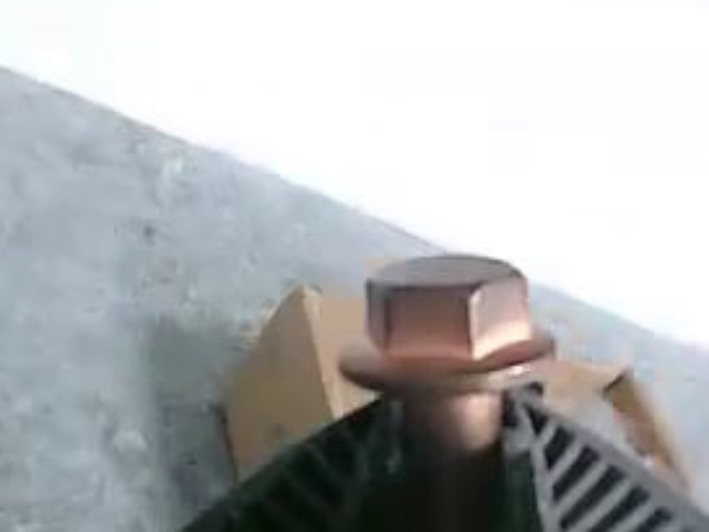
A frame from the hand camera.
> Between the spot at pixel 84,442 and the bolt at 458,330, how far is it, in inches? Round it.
10 in
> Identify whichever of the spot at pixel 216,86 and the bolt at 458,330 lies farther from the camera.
The spot at pixel 216,86
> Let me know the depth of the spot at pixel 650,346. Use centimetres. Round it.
57 cm
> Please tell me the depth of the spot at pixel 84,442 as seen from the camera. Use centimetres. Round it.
34 cm
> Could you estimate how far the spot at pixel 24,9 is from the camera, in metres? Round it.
0.45 m
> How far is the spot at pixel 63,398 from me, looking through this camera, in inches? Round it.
14 in
